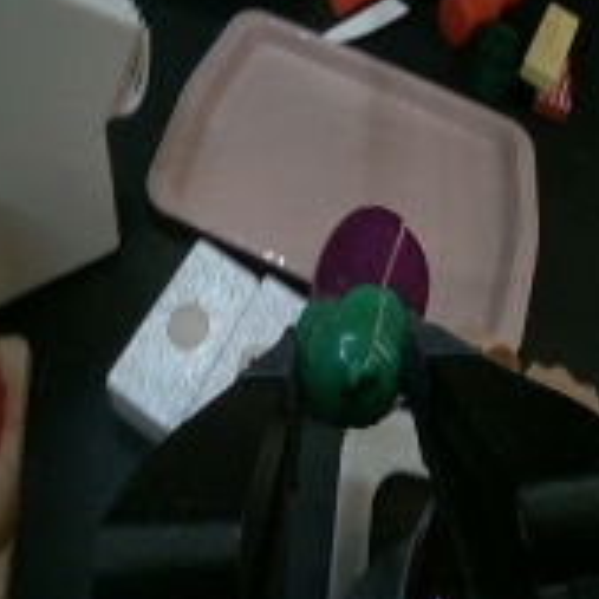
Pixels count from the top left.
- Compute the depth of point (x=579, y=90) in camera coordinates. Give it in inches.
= 15.5
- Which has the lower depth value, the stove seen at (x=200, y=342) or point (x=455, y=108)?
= stove seen at (x=200, y=342)
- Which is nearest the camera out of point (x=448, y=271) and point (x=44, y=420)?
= point (x=44, y=420)
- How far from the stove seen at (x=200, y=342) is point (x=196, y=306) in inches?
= 0.6
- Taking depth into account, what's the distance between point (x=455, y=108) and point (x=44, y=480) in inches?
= 11.2
